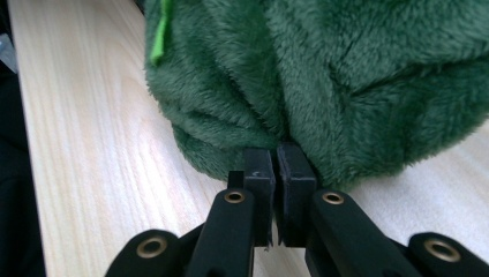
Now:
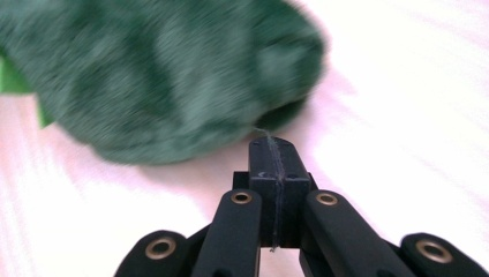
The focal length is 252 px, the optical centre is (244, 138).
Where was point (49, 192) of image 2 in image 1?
[127, 172]
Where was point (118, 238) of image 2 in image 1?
hidden
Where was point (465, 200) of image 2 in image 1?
out of view
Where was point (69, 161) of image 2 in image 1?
[151, 139]
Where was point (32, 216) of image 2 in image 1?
[108, 198]
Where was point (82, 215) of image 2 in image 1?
[164, 208]
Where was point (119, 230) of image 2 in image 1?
hidden
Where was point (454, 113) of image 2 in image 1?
out of view
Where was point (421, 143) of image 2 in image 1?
out of view
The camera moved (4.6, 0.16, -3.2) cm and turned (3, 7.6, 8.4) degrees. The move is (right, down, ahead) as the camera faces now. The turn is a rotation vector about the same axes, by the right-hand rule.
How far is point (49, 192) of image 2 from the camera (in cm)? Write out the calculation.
Match in image 1: (127, 172)
Lens distortion: small
With the camera's turn undone = (127, 172) rotated by (-3, -7.6, -8.4) degrees = (90, 209)
Disparity in x = 90 - 49 = 41 px
Pixels from centre = 90 - 244 = -154 px
Depth = (focal length * move right - pixels from centre * move ahead) / disparity = (252 * 4.6 - (-154) * (-3.2)) / 41 = (1159.2 - 492.8) / 41 = 666.4 / 41 = 16.3 cm
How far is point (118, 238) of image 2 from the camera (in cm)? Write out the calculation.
Match in image 1: hidden, so can't triangulate
Depth by eye ≈ 13.7 cm
